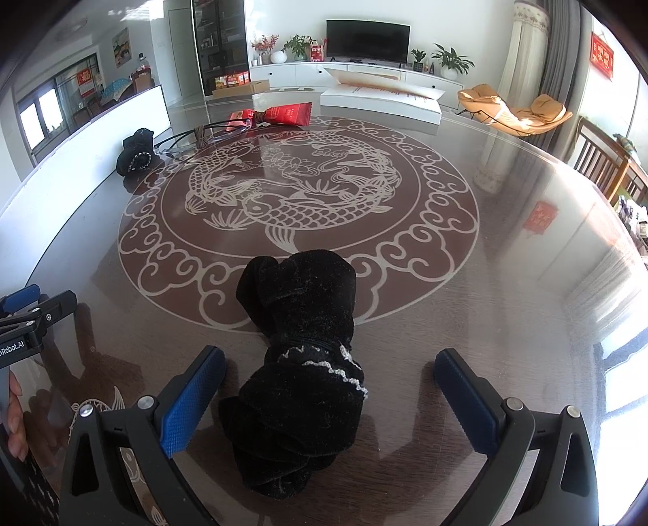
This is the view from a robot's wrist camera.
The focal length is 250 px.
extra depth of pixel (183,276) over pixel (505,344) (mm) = 28
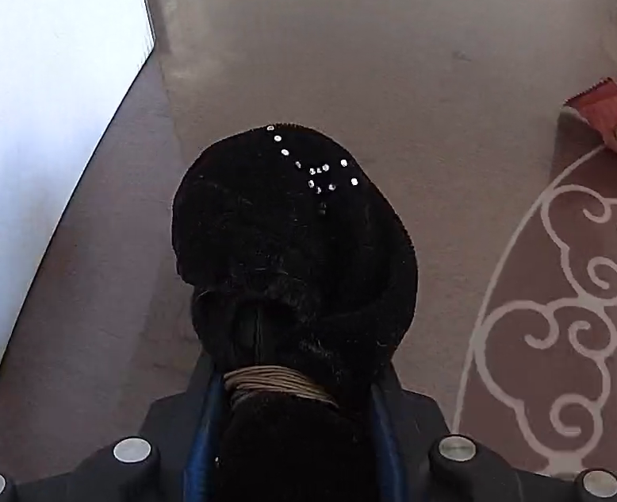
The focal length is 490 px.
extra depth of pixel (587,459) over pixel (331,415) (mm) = 25
